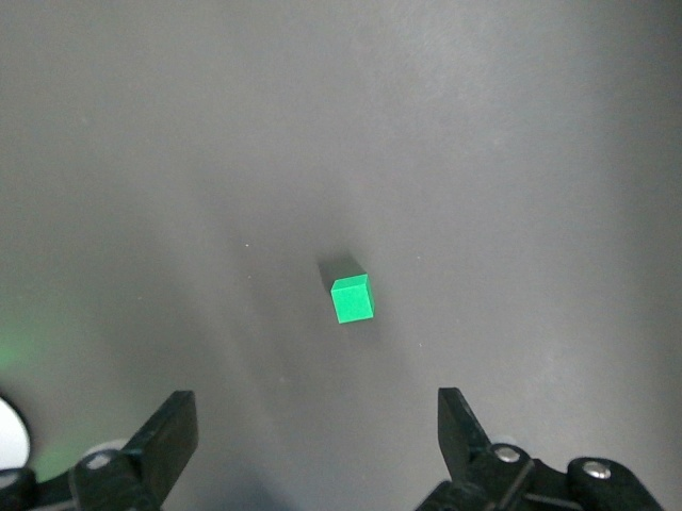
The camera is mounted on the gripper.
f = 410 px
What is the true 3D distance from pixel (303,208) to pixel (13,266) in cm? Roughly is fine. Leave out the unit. 35
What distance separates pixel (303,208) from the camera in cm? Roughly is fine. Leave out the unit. 42
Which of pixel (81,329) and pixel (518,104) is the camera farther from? pixel (81,329)
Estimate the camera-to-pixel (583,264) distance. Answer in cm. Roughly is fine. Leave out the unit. 41
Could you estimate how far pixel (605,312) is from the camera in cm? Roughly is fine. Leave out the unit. 42
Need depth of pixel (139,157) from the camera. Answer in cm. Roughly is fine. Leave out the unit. 42
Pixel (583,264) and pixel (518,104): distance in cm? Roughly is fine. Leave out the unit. 17
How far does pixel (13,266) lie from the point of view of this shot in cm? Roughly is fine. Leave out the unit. 47
